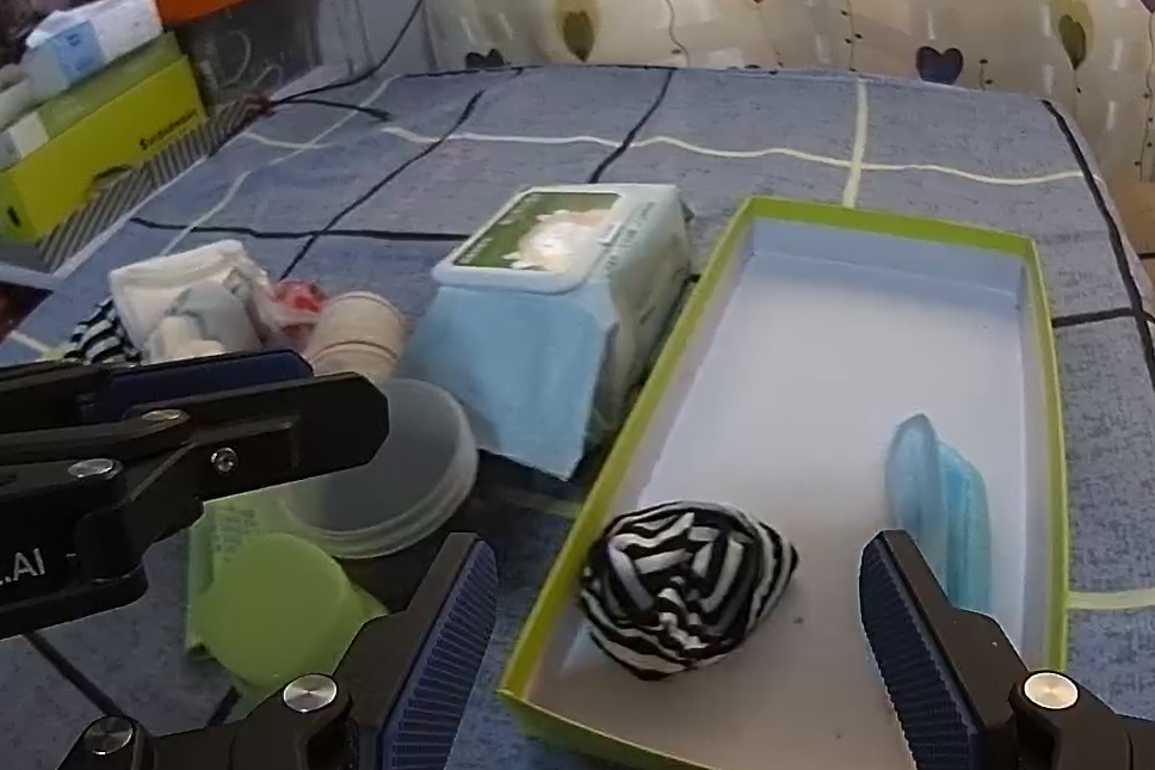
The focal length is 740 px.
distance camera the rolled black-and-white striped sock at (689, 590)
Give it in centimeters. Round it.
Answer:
22 centimeters
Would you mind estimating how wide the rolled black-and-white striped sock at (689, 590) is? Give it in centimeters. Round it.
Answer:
6 centimeters
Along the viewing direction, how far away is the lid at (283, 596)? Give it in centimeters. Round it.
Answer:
18 centimeters
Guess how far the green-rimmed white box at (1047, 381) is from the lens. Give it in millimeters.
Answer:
267 millimeters
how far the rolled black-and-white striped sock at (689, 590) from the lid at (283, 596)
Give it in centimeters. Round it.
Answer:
12 centimeters
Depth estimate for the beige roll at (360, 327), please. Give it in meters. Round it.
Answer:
0.30 meters
